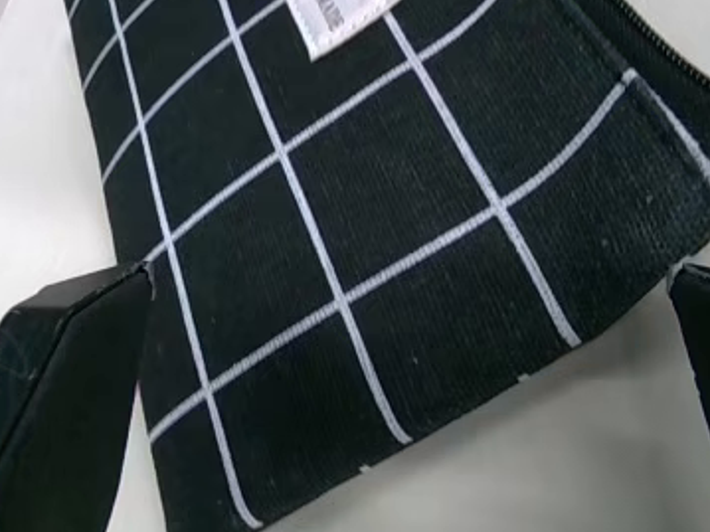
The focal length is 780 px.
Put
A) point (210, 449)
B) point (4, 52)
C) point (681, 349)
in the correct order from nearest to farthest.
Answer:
1. point (681, 349)
2. point (210, 449)
3. point (4, 52)

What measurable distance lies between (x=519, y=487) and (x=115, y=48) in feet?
0.522

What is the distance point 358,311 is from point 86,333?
0.066m

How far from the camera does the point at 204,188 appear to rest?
6.66 inches

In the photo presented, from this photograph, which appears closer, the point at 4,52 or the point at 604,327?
the point at 604,327

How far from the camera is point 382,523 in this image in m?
0.133

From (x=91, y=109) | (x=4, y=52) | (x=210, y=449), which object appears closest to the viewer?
(x=210, y=449)

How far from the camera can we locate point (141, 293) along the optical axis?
0.099 meters

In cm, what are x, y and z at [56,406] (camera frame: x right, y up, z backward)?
(-2.7, -1.3, -7.0)

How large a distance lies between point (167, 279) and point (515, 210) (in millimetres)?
77

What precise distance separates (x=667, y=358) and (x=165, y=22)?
5.89 inches

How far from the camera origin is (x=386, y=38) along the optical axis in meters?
0.157

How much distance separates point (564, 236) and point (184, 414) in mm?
79

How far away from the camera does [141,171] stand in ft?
0.607

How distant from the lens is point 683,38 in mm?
137

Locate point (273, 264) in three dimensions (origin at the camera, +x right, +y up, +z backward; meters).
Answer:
(-0.016, 0.001, -0.151)

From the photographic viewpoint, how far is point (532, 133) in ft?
0.428

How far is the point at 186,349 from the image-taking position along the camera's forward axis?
15.6 cm

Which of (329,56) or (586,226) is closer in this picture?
(586,226)

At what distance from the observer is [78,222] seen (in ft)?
0.723

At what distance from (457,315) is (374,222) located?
25 millimetres

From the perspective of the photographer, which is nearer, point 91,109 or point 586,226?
point 586,226

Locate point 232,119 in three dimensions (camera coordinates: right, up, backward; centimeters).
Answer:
(-2.7, 3.3, -17.2)
